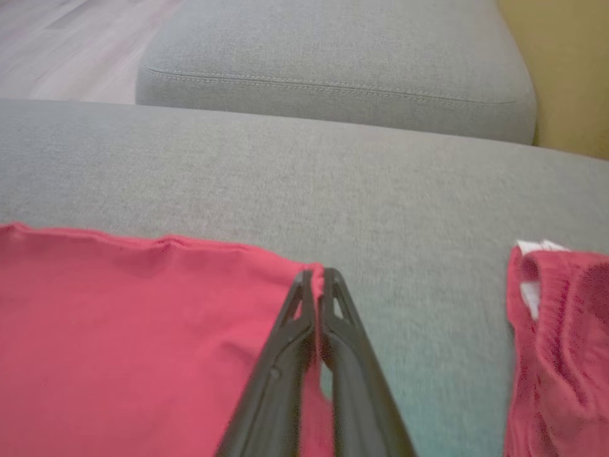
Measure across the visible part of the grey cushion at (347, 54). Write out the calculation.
True size ≈ 50.1 cm
Opposite edges: (157, 35), (527, 73)
Apparent size = √((527 - 157)² + (73 - 35)²) = 372 px
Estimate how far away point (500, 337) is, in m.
0.155
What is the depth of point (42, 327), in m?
0.143
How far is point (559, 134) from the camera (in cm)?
38.1
